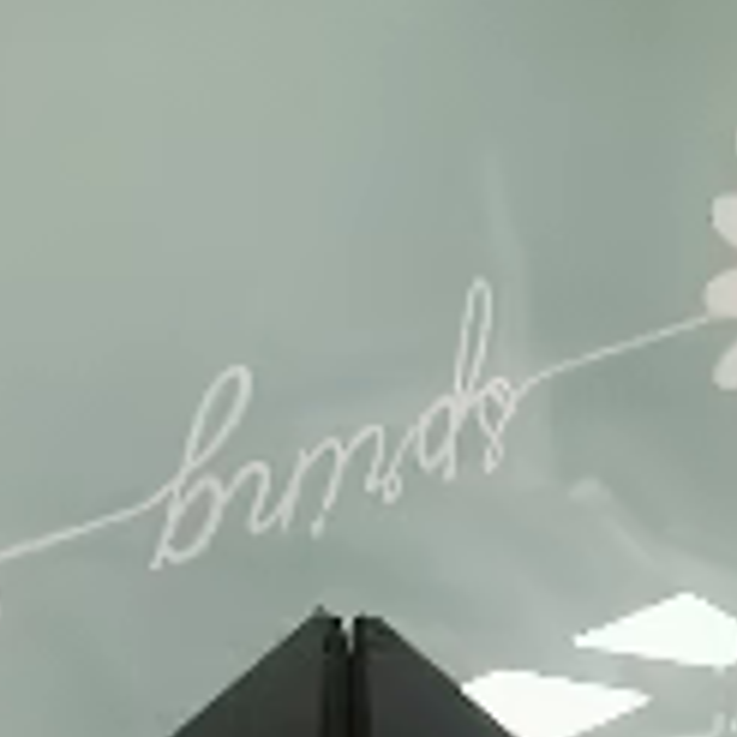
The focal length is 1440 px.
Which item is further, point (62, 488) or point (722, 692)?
point (722, 692)

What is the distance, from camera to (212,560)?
29.4 cm

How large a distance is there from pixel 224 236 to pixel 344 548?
2.87 inches

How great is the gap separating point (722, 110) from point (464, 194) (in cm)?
8.2

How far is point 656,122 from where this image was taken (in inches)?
13.77

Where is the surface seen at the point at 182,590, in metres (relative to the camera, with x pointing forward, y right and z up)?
(0.292, -0.038, -0.045)

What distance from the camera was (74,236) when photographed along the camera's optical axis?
27.3 centimetres

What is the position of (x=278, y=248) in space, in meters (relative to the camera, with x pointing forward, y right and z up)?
(0.297, -0.018, 0.024)

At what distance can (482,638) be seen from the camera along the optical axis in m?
0.335

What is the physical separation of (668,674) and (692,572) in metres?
0.027

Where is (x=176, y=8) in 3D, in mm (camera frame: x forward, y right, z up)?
(281, -37, 69)

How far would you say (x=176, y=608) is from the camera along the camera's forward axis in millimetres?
291

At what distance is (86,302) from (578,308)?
4.83 inches

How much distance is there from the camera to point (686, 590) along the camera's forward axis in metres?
0.370

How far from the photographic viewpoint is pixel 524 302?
1.091 ft

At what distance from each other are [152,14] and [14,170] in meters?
0.041

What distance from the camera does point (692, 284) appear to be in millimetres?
361

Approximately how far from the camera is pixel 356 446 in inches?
12.26

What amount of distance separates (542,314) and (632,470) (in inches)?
1.95
